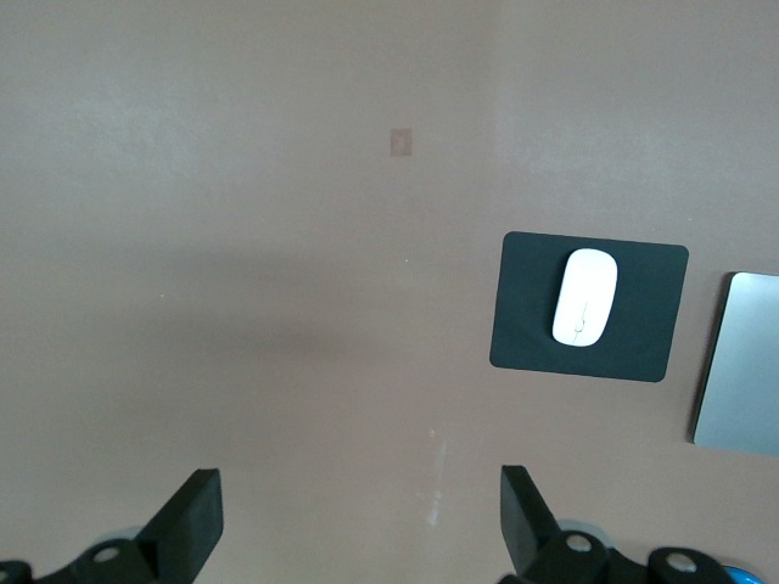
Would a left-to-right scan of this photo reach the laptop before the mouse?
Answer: No.
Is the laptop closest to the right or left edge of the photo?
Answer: Right.
